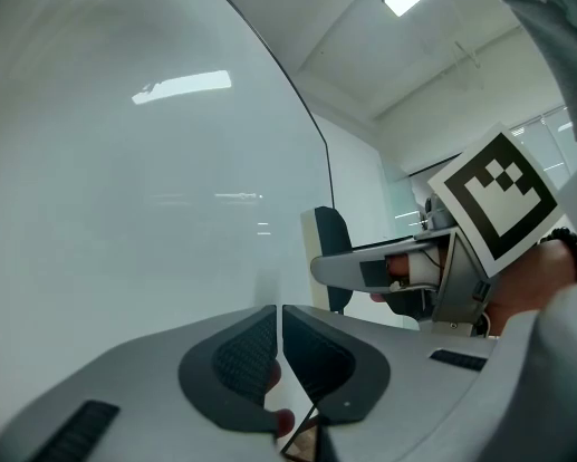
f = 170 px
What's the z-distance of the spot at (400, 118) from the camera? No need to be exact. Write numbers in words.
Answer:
eighty-one inches
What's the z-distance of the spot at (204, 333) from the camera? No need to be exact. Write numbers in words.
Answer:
three inches
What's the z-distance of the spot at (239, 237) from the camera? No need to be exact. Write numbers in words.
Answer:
seven inches
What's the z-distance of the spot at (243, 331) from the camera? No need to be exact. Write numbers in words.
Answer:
three inches
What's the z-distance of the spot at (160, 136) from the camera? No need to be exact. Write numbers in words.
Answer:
four inches
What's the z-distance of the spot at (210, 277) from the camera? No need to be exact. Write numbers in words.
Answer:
six inches
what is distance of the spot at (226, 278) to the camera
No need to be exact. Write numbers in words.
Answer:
six inches
